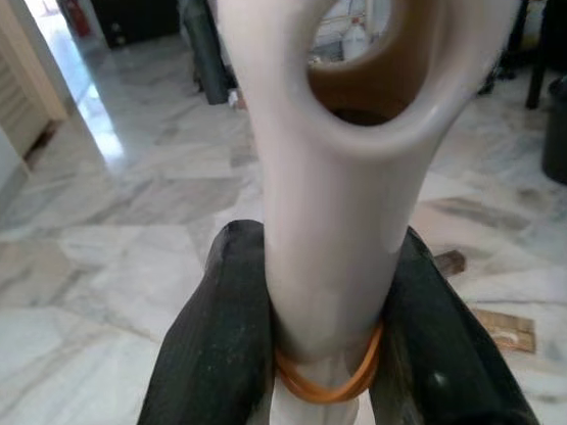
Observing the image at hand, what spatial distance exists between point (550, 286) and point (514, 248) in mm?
143

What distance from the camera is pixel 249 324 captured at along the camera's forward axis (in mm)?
60

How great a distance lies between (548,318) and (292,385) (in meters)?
1.090

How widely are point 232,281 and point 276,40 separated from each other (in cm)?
3.6

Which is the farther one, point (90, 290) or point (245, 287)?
point (90, 290)

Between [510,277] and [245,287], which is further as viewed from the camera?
[510,277]

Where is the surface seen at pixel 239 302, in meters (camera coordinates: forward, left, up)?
(0.062, 0.007, -0.014)

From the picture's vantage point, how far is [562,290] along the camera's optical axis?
3.290ft

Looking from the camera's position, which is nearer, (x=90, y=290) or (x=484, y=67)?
(x=484, y=67)

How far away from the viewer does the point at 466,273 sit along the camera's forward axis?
42.95 inches

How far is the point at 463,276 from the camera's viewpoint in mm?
1084

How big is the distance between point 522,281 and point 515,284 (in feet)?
0.073

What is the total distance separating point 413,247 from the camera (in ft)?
0.252

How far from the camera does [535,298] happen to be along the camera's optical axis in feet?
3.270

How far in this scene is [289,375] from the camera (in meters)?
0.073

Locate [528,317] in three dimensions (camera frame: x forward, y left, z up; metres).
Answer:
(0.961, -0.568, -0.243)

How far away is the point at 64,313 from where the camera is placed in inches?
47.80
